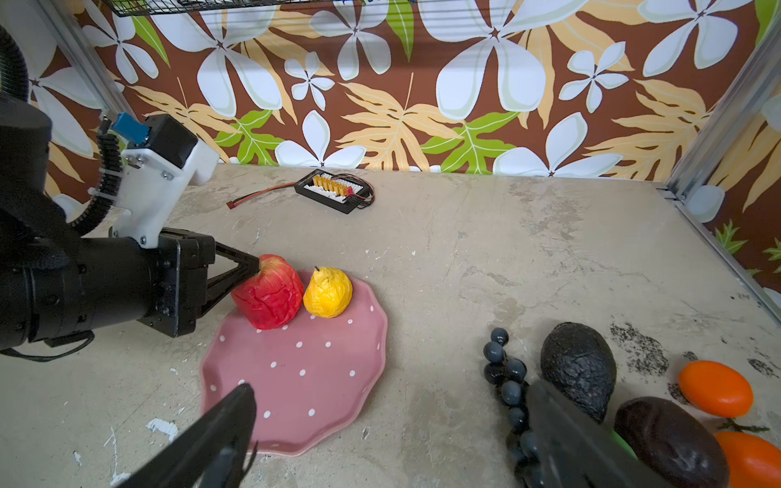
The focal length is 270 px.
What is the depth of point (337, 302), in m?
0.308
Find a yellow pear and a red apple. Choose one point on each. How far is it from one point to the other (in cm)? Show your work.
Yellow pear: pixel (328, 291), depth ~ 30.5 cm
Red apple: pixel (271, 295), depth ~ 28.6 cm
Difference in the image plane ~ 5.5 cm
Depth difference = 30.5 - 28.6 = 1.9 cm
Total distance = sqrt(difference in the image plane**2 + depth difference**2) = sqrt(5.5**2 + 1.9**2) = 5.8 cm
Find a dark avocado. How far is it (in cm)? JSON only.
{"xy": [578, 367], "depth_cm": 23.7}
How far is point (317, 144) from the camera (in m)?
0.625
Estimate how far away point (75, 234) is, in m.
0.172
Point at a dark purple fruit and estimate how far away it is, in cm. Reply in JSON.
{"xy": [672, 440], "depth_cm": 19.4}
